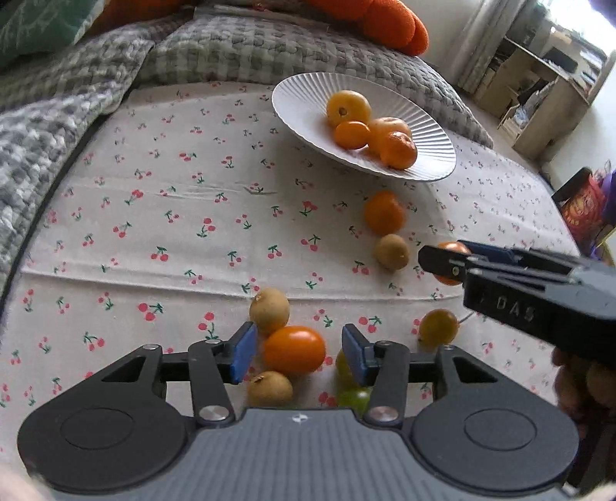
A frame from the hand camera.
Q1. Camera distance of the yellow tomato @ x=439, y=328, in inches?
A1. 7.2 inches

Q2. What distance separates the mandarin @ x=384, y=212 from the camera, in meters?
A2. 0.225 meters

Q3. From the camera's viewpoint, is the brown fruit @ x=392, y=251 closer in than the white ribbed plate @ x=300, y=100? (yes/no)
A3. Yes

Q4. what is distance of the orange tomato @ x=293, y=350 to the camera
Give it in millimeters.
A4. 145 millimeters

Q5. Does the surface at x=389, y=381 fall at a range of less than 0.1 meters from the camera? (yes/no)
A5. Yes

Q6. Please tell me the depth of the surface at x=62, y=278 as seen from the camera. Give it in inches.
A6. 6.3 inches

